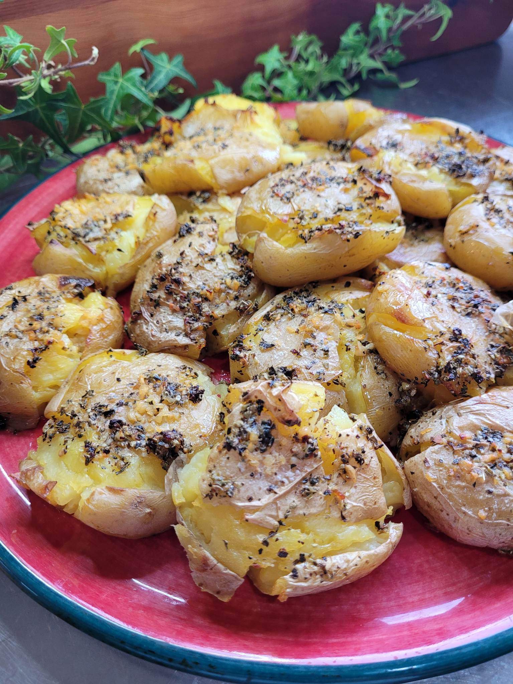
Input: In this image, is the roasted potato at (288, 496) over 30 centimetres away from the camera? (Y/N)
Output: N
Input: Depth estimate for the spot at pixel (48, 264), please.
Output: 27.0 centimetres
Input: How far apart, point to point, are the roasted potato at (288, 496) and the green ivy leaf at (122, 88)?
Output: 21.3 centimetres
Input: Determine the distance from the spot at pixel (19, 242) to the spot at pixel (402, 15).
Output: 25.3 centimetres
